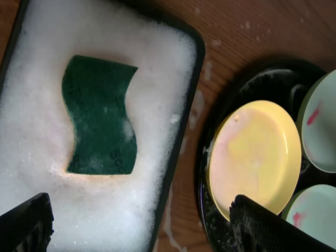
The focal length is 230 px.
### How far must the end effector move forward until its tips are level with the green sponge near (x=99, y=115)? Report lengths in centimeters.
The green sponge near (x=99, y=115): 13.4 centimeters.

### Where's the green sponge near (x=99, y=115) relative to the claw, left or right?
The answer is left.

